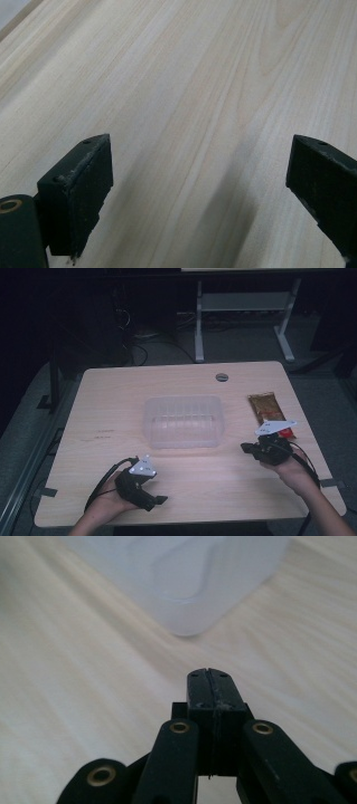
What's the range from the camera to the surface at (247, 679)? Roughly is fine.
~181 mm.

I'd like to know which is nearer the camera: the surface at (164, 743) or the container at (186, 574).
The surface at (164, 743).

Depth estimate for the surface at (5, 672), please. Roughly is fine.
~195 mm.

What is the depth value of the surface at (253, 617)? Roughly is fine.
~208 mm.

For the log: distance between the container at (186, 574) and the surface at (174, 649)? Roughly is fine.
~85 mm.

